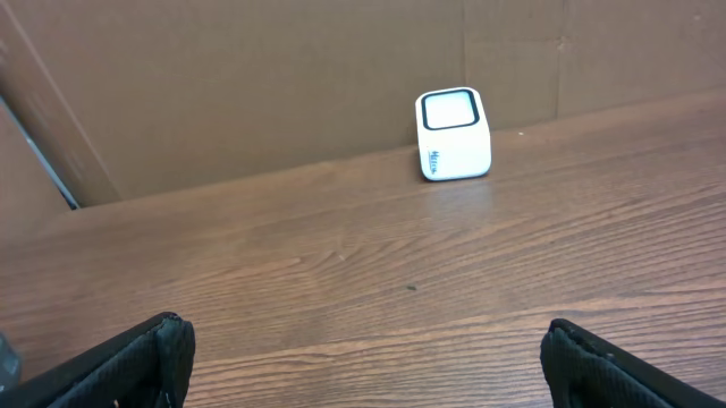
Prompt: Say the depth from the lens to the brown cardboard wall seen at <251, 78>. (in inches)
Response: 23.3 inches

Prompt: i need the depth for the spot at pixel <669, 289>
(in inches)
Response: 11.3 inches

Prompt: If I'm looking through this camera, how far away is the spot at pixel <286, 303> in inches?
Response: 14.1 inches

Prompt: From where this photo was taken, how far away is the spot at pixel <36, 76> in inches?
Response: 23.7 inches

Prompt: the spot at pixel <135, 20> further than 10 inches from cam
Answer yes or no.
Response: yes

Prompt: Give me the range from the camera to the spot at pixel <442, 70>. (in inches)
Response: 22.6 inches

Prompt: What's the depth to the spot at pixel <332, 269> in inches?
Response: 15.3 inches

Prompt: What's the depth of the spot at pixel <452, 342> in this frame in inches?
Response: 11.2 inches

